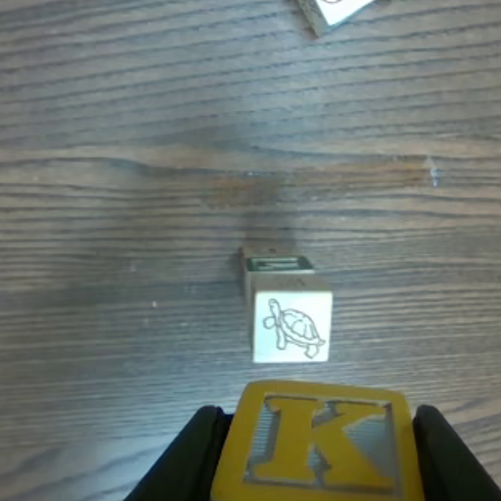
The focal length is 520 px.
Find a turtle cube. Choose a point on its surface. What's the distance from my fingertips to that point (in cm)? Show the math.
Where the fingertips would meet: pixel (298, 437), depth: about 9.5 cm
Turtle cube: pixel (293, 297), depth: about 20.1 cm
Ahead = object depth - fingertip depth = 20.1 - 9.5 = 10.6 cm
Right of the fingertips: about -0.3 cm
Down from the fingertips: about -1.7 cm
Distance = sqrt(ahead^2 + right^2 + down^2) = sqrt(10.6^2 + (-0.3)^2 + (-1.7)^2) = 10.7 cm
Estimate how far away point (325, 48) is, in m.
0.270
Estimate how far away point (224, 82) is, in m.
0.265
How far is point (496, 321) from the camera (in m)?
0.321
